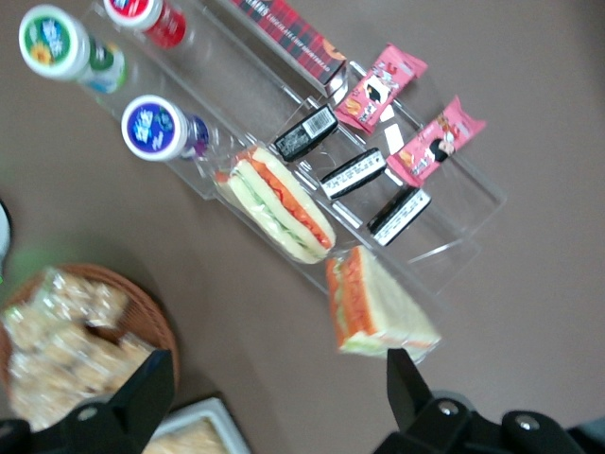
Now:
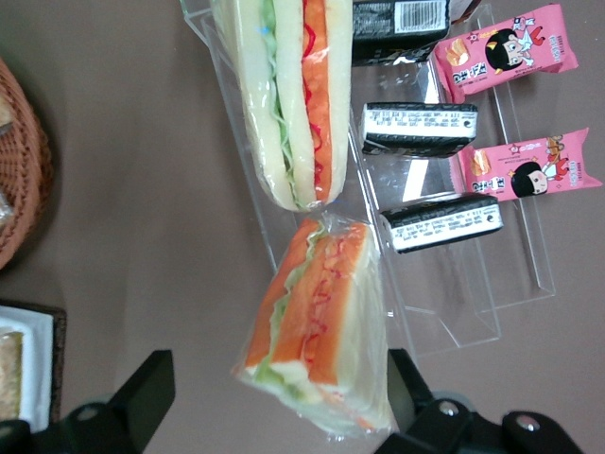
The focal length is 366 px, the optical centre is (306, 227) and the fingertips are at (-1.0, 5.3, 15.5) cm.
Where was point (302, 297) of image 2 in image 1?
[347, 302]
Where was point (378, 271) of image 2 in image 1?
[378, 265]
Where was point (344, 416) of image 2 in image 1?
[398, 343]
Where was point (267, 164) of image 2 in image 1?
[292, 251]
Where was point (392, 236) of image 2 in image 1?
[377, 240]
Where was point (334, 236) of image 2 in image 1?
[345, 262]
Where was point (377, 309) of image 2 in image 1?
[388, 284]
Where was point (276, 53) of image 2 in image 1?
[270, 209]
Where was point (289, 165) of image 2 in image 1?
[303, 245]
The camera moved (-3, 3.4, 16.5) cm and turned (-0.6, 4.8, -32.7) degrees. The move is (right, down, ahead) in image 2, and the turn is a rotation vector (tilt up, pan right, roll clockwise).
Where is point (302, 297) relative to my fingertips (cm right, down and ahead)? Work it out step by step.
In image 1: (347, 302)
Lens distortion: small
Corrected for the turn = (347, 302) rotated by (0.6, -4.8, 32.7) degrees = (272, 300)
Disparity in x = 272 - 302 = -30 px
Pixels from centre = 272 - 306 = -34 px
Depth = (focal length * move right - pixels from centre * move ahead) / disparity = (366 * (-3) - (-34) * 16.5) / (-30) = (-1098 - (-561)) / (-30) = -537 / (-30) = 17.9 cm
Right of the camera = (x - centre x) * depth / focal length = (302 - 306) * 17.9 / 366 = -0.2 cm
Down from the camera = (y - centre y) * depth / focal length = (297 - 227) * 17.9 / 366 = 3.4 cm
Offset = (right, down, depth) - fingertips = (-0.2, 3.4, 17.9) - (-1.0, 5.3, 15.5) = (0.8, -1.9, 2.4) cm
If I closed now, would that point be between the fingertips? no
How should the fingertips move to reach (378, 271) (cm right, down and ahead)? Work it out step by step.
In image 1: (378, 265)
Lens distortion: small
Corrected for the turn = (378, 265) rotated by (0.6, -4.8, 32.7) degrees = (318, 285)
Disparity in x = 318 - 378 = -60 px
Pixels from centre = 318 - 306 = 12 px
Depth = (focal length * move right - pixels from centre * move ahead) / disparity = (366 * (-3) - 12 * 16.5) / (-60) = (-1098 - 198) / (-60) = -1296 / (-60) = 21.6 cm
Right of the camera = (x - centre x) * depth / focal length = (378 - 306) * 21.6 / 366 = 4.2 cm
Down from the camera = (y - centre y) * depth / focal length = (271 - 227) * 21.6 / 366 = 2.6 cm
Offset = (right, down, depth) - fingertips = (4.2, 2.6, 21.6) - (-1.0, 5.3, 15.5) = (5.2, -2.7, 6.1) cm
If I closed now, would that point be between the fingertips? no
